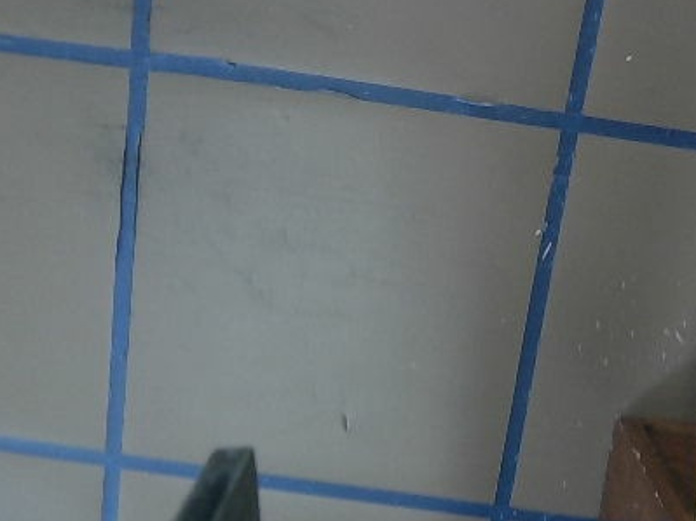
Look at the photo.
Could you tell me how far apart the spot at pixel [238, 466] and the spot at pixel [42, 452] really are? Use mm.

410

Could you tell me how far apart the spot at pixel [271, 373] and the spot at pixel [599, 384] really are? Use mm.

191

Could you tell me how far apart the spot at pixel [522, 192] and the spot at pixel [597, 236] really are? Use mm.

49

